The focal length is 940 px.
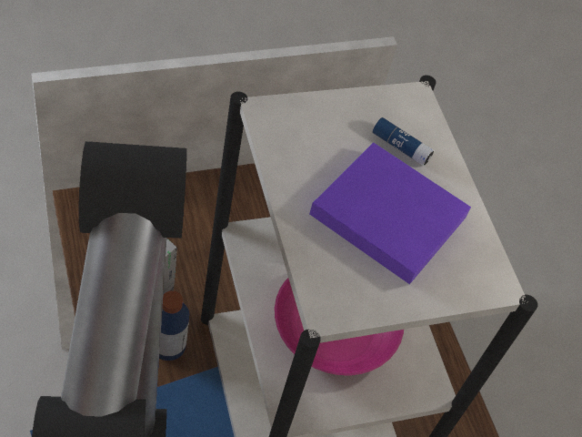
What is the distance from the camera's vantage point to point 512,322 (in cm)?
98.0

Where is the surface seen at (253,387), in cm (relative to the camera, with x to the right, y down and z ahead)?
(-5.6, 25.2, 140.2)

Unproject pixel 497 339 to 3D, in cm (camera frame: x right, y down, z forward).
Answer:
(22.4, 13.0, 101.4)

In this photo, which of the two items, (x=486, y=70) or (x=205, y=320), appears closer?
(x=205, y=320)

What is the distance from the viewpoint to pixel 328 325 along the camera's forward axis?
2.986 ft

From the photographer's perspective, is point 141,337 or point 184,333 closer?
point 141,337

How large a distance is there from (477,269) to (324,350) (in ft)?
0.890

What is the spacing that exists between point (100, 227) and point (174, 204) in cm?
7.7

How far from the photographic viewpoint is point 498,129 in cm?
273.1

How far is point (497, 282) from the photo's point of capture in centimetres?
97.0

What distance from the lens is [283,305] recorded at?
1.178 m

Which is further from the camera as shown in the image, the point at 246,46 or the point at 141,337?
the point at 246,46

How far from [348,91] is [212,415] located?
552 millimetres

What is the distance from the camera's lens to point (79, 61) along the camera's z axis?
2650 mm

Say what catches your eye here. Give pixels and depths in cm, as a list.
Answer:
- bottle (173,326): 134.6 cm
- battery (403,141): 104.2 cm
- box (390,212): 97.6 cm

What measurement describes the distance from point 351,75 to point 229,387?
0.587 meters

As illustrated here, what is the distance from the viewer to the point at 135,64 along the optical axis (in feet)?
4.874

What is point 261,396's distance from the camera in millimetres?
1395
